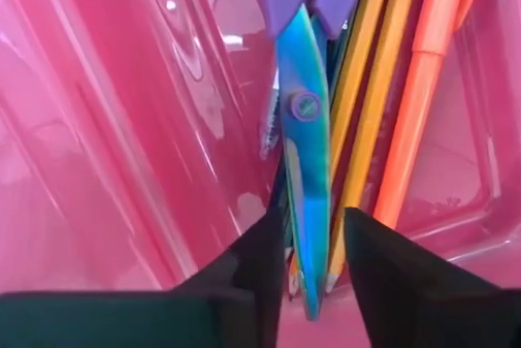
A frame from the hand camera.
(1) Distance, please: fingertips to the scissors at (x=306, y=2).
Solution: 2.6 inches.
